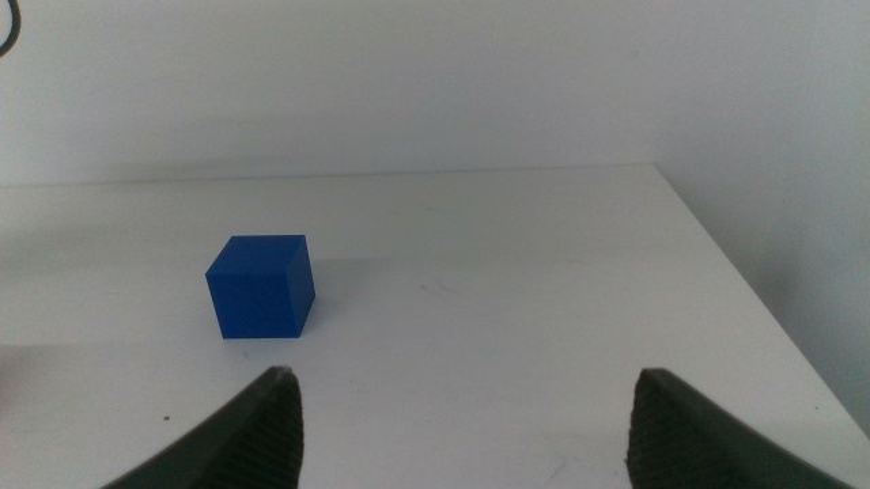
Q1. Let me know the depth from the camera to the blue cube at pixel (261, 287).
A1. About 390 millimetres

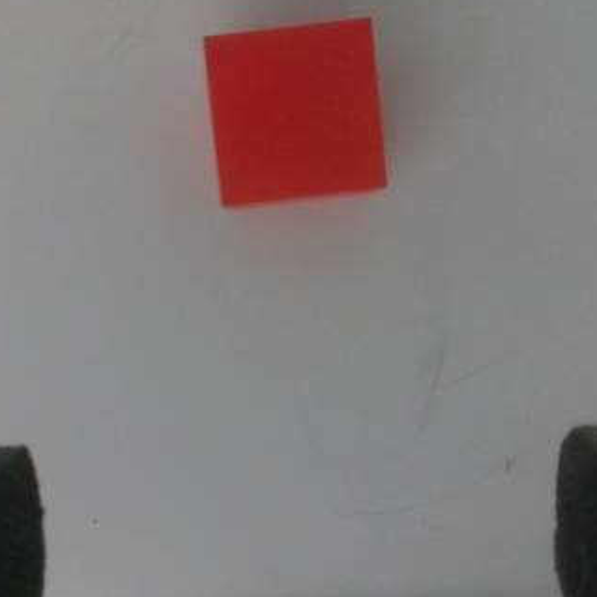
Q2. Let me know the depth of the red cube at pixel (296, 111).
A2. About 242 millimetres

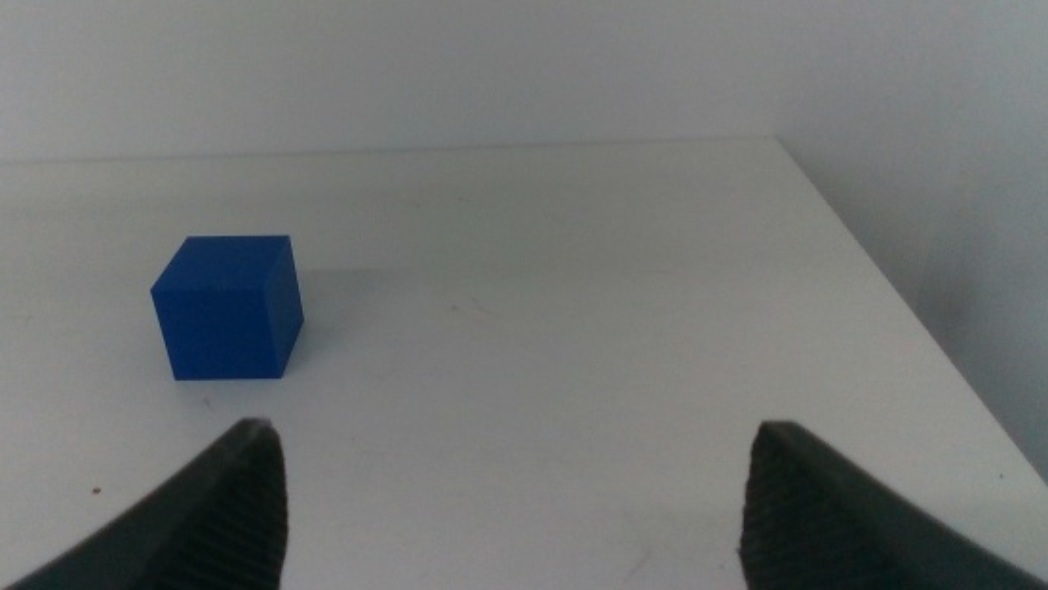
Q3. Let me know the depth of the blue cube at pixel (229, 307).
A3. About 391 millimetres

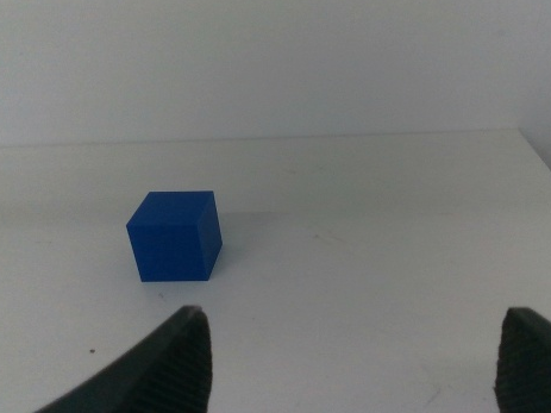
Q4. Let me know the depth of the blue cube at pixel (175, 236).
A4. About 390 millimetres

